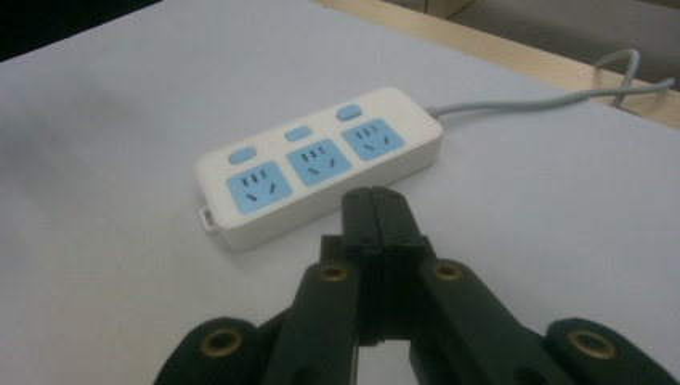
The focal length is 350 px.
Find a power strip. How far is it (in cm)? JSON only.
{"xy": [276, 178], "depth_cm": 21.9}
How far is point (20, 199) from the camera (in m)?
0.258
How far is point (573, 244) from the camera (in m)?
0.216
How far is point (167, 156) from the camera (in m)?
0.280
